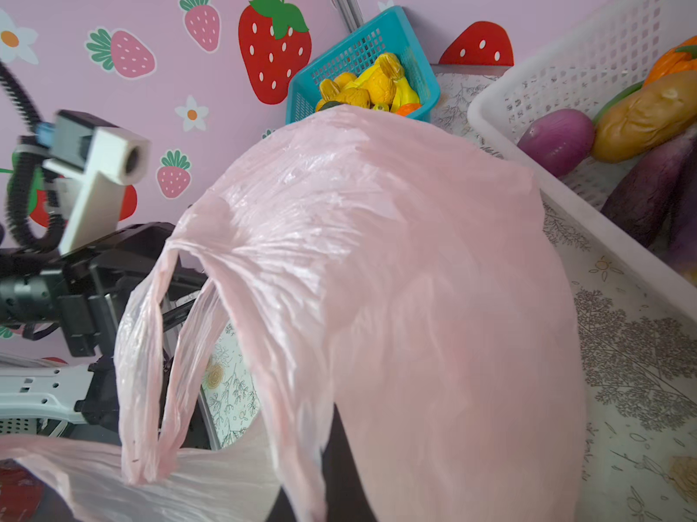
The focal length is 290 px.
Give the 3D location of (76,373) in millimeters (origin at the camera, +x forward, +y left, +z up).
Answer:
(354, 358, -138)

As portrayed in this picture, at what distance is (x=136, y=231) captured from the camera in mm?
218

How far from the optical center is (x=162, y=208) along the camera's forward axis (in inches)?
23.80

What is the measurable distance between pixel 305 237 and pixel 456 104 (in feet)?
1.737

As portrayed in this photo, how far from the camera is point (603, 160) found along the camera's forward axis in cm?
34.2

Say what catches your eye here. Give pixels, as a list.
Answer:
- loop handle (156, 362)
- film (384, 271)

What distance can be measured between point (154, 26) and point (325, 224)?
61.7 cm

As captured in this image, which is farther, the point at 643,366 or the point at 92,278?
the point at 643,366

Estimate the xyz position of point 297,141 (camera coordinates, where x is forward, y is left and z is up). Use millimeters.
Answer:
(150, 27, 59)

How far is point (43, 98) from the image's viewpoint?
42.5 centimetres

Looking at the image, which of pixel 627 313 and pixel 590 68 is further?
pixel 590 68

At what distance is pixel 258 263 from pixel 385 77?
521 mm

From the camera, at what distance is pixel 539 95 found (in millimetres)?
365

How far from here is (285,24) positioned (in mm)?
602

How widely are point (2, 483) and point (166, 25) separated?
2.752 ft

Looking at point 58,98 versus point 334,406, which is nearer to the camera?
point 334,406

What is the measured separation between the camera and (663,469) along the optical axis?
244mm

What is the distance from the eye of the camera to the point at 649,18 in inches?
13.37
